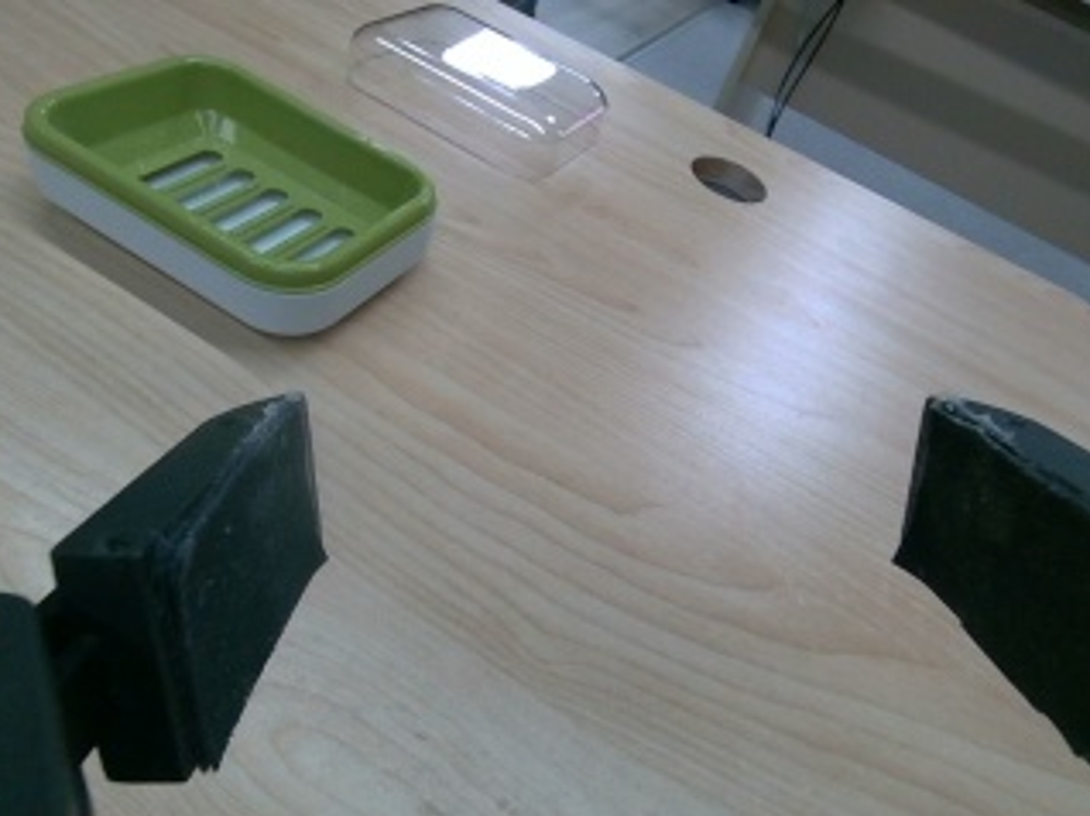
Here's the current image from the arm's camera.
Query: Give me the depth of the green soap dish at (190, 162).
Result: ~303 millimeters.
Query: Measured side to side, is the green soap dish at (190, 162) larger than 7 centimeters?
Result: Yes.
